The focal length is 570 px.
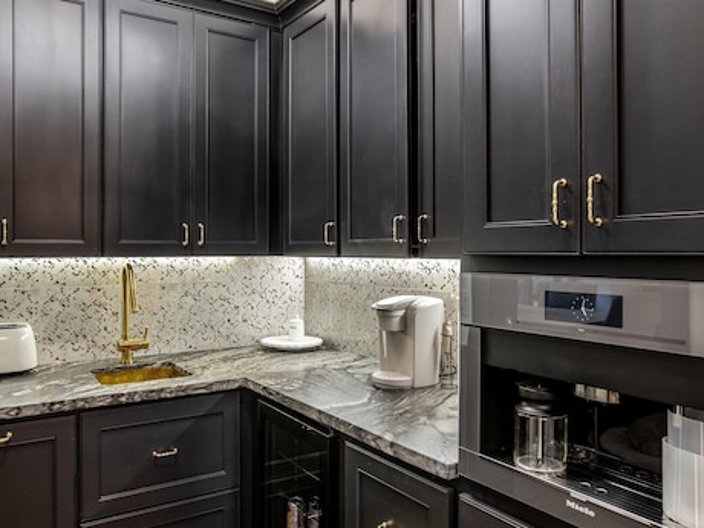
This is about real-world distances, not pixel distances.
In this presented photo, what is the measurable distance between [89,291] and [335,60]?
1.55 m

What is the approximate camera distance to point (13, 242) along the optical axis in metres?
2.14

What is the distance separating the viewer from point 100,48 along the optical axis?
7.63ft

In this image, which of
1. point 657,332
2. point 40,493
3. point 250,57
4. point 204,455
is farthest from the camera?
point 250,57

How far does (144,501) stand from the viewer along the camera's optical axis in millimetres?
2121

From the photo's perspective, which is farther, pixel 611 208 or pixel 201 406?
pixel 201 406

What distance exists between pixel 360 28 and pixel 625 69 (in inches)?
53.6

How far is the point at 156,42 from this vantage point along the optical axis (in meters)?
2.46

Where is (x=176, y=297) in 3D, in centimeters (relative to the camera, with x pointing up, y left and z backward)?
(-17, 90, -286)

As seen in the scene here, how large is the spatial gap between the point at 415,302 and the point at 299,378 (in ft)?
1.94

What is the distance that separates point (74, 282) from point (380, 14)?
179 cm

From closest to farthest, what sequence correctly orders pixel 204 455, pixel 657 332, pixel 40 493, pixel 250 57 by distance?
pixel 657 332
pixel 40 493
pixel 204 455
pixel 250 57

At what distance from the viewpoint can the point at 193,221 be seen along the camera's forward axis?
2574mm

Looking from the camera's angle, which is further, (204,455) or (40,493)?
(204,455)

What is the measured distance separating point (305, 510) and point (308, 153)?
4.85ft

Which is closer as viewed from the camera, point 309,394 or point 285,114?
point 309,394

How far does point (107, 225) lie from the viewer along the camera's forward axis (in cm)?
236

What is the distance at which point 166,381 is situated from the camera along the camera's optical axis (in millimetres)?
2234

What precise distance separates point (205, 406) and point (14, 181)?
1.17 m

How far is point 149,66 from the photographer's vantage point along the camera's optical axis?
8.02 ft

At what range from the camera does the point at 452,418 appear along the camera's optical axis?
70.1 inches

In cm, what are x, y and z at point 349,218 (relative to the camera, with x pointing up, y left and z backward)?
(19, 1, -229)

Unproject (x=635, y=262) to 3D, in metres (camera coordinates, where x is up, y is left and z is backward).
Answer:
(0.00, -0.52, -1.07)
